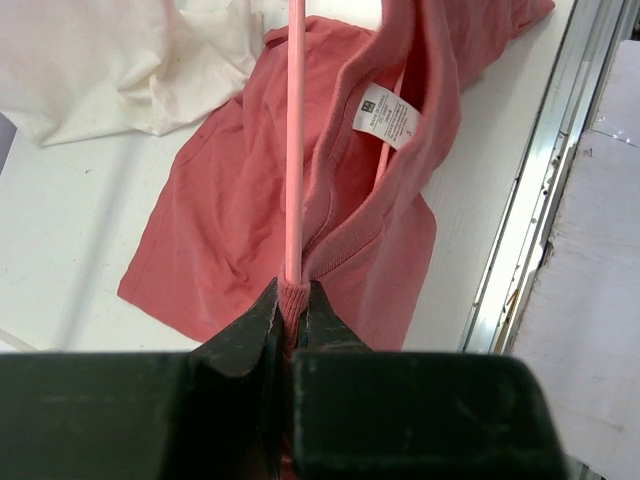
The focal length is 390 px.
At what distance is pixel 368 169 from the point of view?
0.614 ft

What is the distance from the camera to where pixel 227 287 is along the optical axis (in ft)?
1.44

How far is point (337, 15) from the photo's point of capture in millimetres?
461

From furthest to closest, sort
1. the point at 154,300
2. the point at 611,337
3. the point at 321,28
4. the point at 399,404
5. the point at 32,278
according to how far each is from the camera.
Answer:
1. the point at 32,278
2. the point at 154,300
3. the point at 321,28
4. the point at 611,337
5. the point at 399,404

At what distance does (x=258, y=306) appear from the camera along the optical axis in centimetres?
11.3

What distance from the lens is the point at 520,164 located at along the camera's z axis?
15.07 inches

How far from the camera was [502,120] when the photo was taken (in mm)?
392

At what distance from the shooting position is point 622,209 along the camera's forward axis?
350 mm

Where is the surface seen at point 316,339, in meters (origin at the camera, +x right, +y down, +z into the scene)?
(0.001, 0.022, 0.089)

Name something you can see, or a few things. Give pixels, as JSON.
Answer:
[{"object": "hanger", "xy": [295, 120]}]

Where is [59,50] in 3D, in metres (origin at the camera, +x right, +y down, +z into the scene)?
(-0.315, -0.241, 0.484)

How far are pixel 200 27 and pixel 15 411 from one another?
57.9 centimetres

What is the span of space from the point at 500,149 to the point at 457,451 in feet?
1.36

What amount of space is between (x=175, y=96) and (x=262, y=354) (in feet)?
1.63

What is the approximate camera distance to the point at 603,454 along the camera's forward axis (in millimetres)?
334

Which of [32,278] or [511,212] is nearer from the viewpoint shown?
[511,212]

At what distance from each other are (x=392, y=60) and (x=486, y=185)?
25.1 cm

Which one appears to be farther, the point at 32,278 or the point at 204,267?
the point at 32,278
